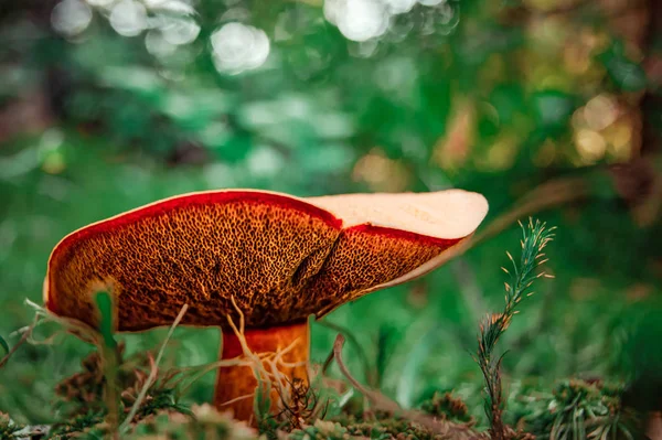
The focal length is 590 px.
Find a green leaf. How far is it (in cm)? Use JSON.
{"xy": [106, 318], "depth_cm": 12.6}
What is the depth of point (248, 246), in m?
0.157
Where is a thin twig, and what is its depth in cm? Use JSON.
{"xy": [152, 373], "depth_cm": 15.2}
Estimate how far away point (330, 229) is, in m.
0.153
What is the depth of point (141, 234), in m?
0.147
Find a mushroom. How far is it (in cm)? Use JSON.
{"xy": [255, 266], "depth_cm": 16.3}
